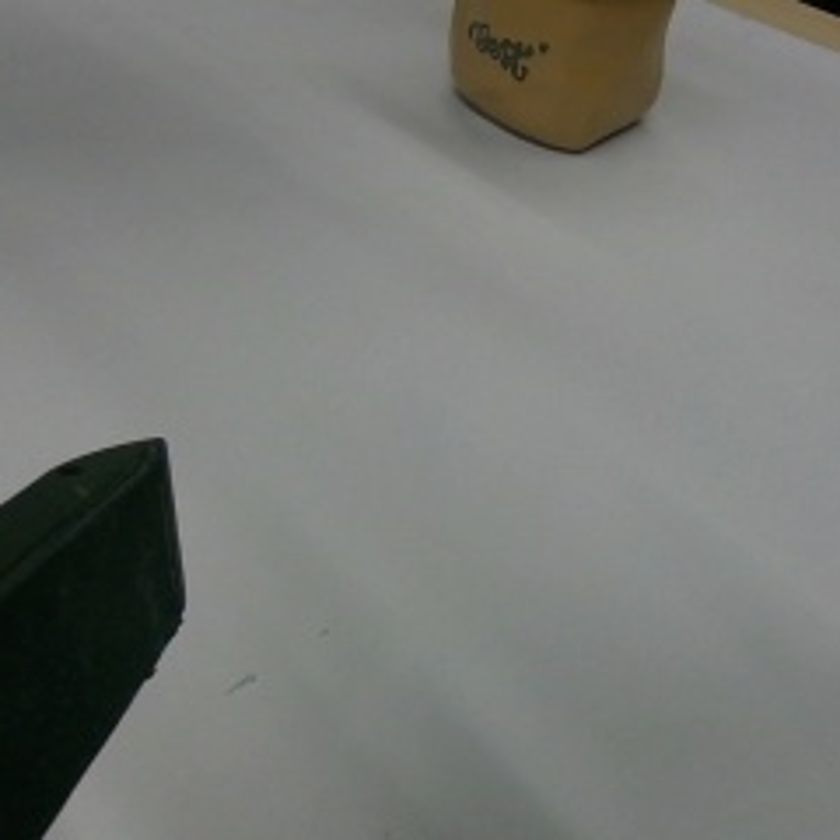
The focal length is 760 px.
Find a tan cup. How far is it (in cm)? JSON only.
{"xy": [558, 61], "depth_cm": 26.5}
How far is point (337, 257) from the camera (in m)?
0.24
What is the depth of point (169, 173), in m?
0.27
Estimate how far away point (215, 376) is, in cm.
20.8
